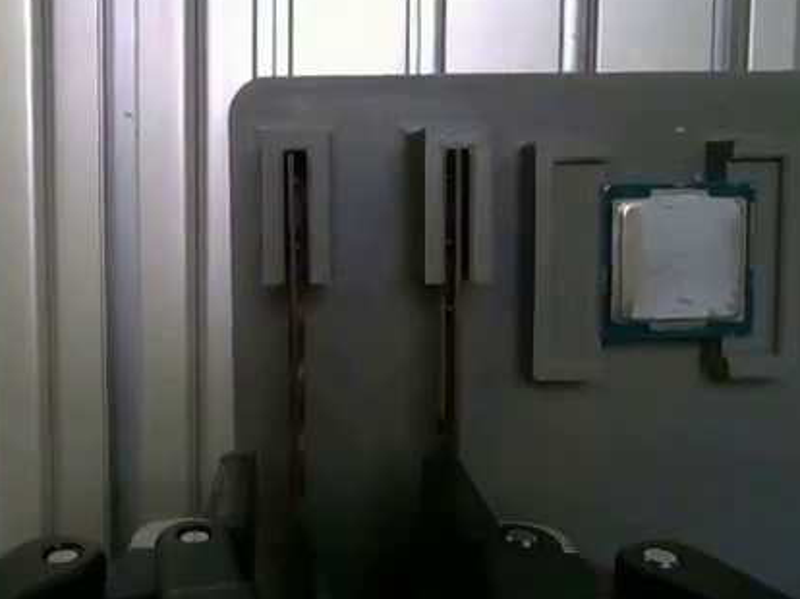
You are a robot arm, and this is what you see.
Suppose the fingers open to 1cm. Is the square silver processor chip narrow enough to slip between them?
Nope

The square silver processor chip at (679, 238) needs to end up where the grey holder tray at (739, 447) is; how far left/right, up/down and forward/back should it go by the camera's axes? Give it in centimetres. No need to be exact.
Right: 2cm; down: 5cm; forward: 2cm

